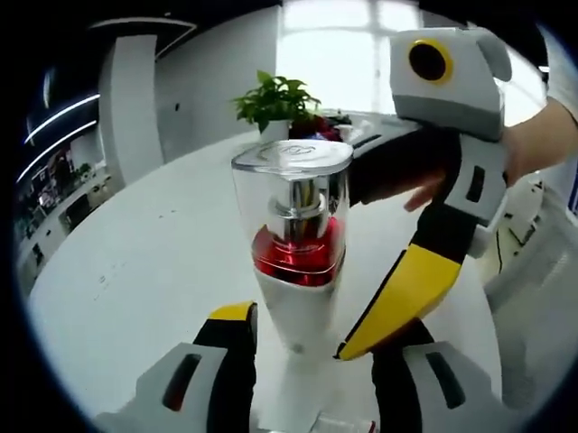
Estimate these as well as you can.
Q1. camera to the point at [216, 124] distance pls
Answer in feet. Roughly is fine. Answer in a sentence.
A1. The camera is 7ft from the point at [216, 124].

Q2. camera to the point at [316, 92] distance pls
Answer in feet. Roughly is fine. Answer in a sentence.
A2. The camera is 6ft from the point at [316, 92].

Q3. camera to the point at [193, 127] distance pls
Answer in feet. Roughly is fine. Answer in a sentence.
A3. The camera is 7ft from the point at [193, 127].

Q4. camera to the point at [350, 65] distance pls
Answer in feet. Roughly is fine. Answer in a sentence.
A4. The camera is 5ft from the point at [350, 65].

Q5. Report the point-to-point distance between the point at [193, 127] and the point at [219, 303]. Answer in feet. Roughly is fine. Tell me briefly.
A5. Roughly 9ft.

Q6. Length of the straight line joining the point at [218, 264] and the point at [316, 92]? Answer in feet. Roughly is fine. Answer in a sentence.
A6. I get 7ft.

Q7. Is the separation between the point at [218, 264] and the camera under 0.38ft?
A7. No.

Q8. Answer this for the image: the point at [201, 341] closer to the camera than the point at [219, 303]?
A8. Yes.

